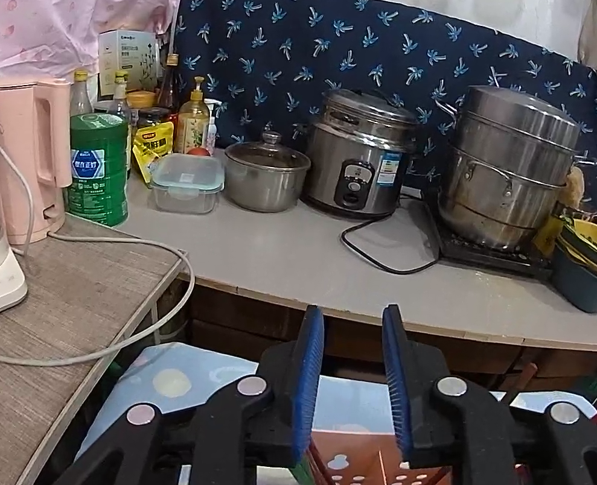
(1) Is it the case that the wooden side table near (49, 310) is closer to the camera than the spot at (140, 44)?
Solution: yes
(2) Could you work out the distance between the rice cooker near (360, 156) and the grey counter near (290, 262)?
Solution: 28.0 cm
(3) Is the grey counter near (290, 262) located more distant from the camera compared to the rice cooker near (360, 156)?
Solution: no
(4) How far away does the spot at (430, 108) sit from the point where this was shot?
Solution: 94.3 cm
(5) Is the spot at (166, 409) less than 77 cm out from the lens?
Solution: yes
